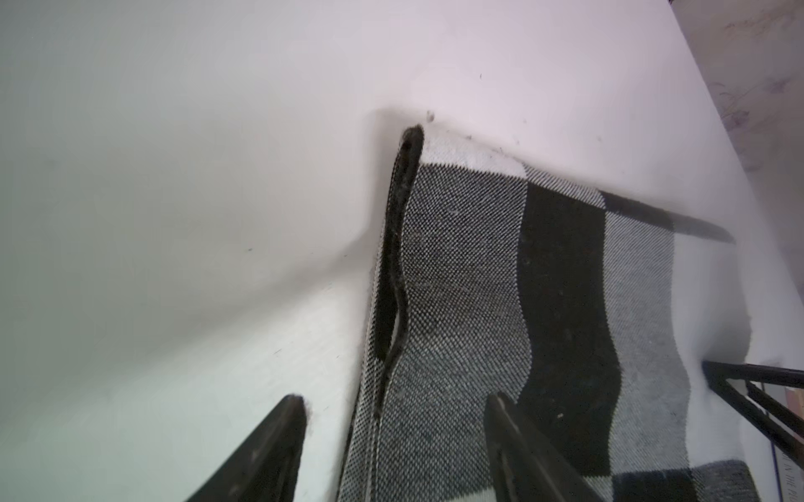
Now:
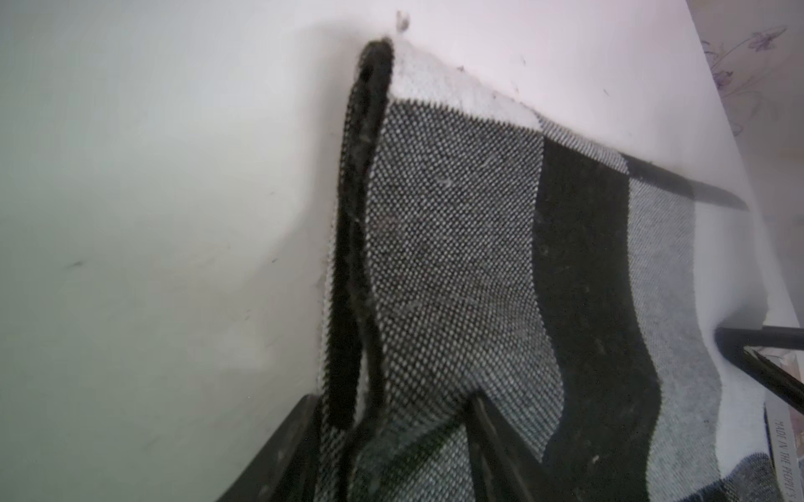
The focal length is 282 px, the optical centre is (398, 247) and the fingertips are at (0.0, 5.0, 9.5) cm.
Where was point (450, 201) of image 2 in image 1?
[457, 224]
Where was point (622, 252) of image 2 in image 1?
[597, 268]
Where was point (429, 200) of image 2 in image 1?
[443, 223]
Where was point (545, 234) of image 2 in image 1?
[528, 250]
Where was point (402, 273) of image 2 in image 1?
[422, 267]
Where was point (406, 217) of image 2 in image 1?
[427, 233]
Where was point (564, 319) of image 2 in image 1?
[540, 311]
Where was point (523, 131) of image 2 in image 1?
[511, 179]
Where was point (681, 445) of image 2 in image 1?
[645, 427]
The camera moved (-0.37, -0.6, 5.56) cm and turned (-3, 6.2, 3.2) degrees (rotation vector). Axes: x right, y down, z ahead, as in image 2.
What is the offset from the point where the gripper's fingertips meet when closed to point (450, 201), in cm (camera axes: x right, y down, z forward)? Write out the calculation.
Match in image 1: (457, 224)
Lens distortion: small
Corrected for the turn = (457, 224) rotated by (3, -6.2, -3.2) degrees = (424, 207)
Shift in x = 424 - 450 = -26 px
Pixels from centre = 424 - 398 = 26 px
Depth = (focal length * move right - pixels from centre * move ahead) / shift = (282 * (-0.37) - 26 * 5.56) / (-26) = (-104.34 - 144.56) / (-26) = -248.9 / (-26) = 9.6 cm
Right of the camera = (x - centre x) * depth / focal length = (450 - 398) * 9.6 / 282 = 1.8 cm
Down from the camera = (y - centre y) * depth / focal length = (201 - 247) * 9.6 / 282 = -1.6 cm
From the fingertips = (right, down, depth) - fingertips = (1.8, -1.6, 9.6) - (0.0, 5.0, 9.5) = (1.8, -6.6, 0.1) cm
If I closed now, would that point be between the fingertips? no
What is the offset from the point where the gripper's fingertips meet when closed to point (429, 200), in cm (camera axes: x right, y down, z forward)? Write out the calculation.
Match in image 1: (443, 223)
Lens distortion: small, but non-square pixels can throw off triangulation
Depth by eye ≈ 9.4 cm
Right of the camera = (x - centre x) * depth / focal length = (429 - 398) * 9.4 / 282 = 1.0 cm
Down from the camera = (y - centre y) * depth / focal length = (200 - 247) * 9.4 / 282 = -1.6 cm
From the fingertips = (right, down, depth) - fingertips = (1.0, -1.6, 9.4) - (0.0, 5.0, 9.5) = (1.0, -6.6, -0.1) cm
If I closed now, would that point be between the fingertips? no
